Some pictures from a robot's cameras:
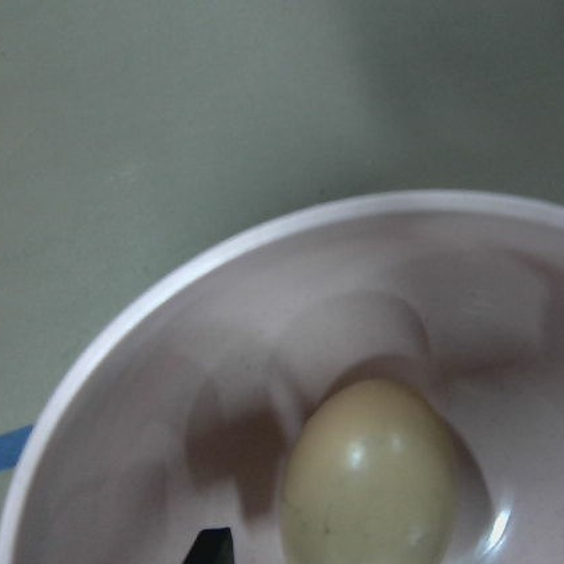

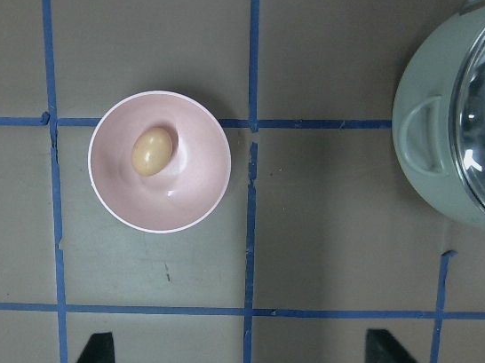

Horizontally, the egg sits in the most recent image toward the left.
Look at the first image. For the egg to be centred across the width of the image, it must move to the left.
